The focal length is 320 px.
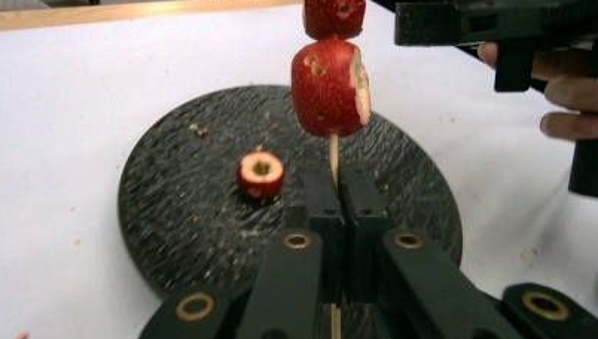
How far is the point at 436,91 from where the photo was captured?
1.222ft

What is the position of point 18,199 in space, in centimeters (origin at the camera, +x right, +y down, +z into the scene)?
(-16.0, 1.7, 18.4)

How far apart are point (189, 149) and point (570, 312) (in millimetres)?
204

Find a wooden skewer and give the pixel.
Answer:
[332,152]

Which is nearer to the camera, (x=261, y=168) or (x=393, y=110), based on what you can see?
(x=261, y=168)

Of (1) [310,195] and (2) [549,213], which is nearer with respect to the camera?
(1) [310,195]

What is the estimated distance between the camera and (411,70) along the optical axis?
1.312 ft

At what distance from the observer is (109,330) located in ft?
0.481

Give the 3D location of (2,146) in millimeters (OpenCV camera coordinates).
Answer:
(-192, -15, 208)

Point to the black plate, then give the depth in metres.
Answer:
(170, 208), 0.179 metres

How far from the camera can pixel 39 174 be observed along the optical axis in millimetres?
198

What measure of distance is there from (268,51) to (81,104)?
19.6cm

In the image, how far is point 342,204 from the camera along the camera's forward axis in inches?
3.53

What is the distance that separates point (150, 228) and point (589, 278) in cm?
28.4

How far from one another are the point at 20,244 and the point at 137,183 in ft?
0.209

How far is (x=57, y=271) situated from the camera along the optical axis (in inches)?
6.32

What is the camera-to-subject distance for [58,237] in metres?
0.173

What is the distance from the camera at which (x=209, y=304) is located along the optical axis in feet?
0.191

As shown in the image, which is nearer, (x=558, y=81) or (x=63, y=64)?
(x=558, y=81)
